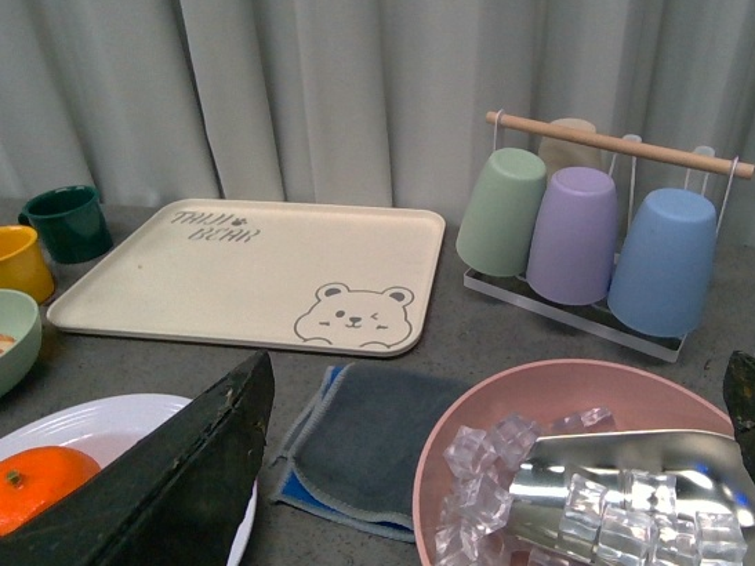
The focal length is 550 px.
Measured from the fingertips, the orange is 36 cm away.
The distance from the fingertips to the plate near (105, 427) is 42 cm.
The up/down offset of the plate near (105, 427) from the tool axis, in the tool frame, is 26 cm down.
